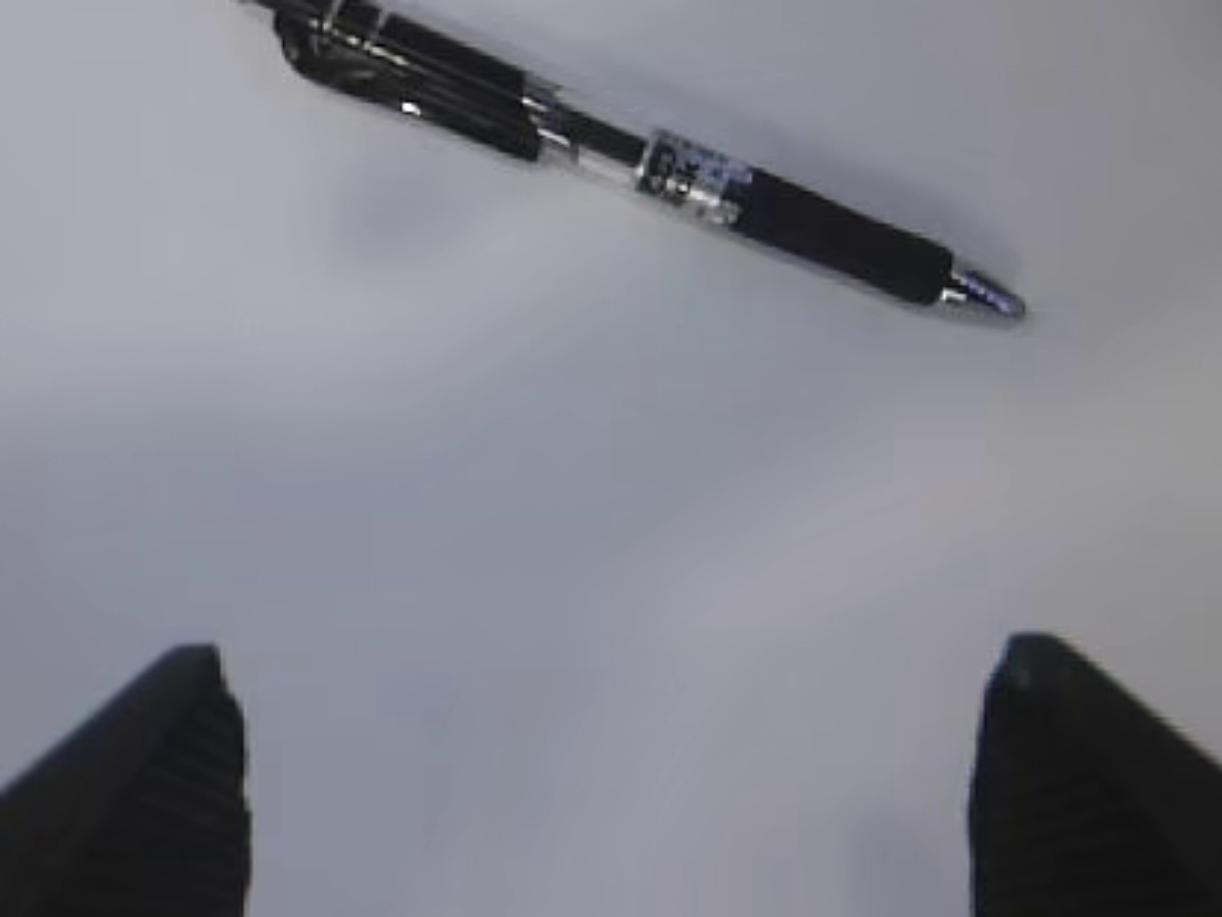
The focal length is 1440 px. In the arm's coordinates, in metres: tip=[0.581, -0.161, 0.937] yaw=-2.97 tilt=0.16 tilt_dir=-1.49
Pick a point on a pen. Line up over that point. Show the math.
Pen: pixel (627, 163)
Where the gripper would land: (576, 307)
Error right in the picture ≈ 0.009 m
Error up in the picture ≈ 0.027 m
Picture right, in the arm's axes = (cos(yaw), sin(yaw)) = (cos(-2.97), sin(-2.97)) = (-0.985, -0.171)
Picture up, in the arm's axes = (-sin(yaw), cos(yaw)) = (0.171, -0.985)
Move = error right × picture right + error up × picture up = 0.009 × (-0.985, -0.171) + 0.027 × (0.171, -0.985) = (-0.004, -0.028) m
Goal = tip + move = (0.581, -0.161) + (-0.004, -0.028) = (0.577, -0.189) m
Length of the move = √((-0.004)² + (-0.028)²) = 0.028 m
Lined up already (within 0.02 m)? 0.028 ≥ 0.02, so no
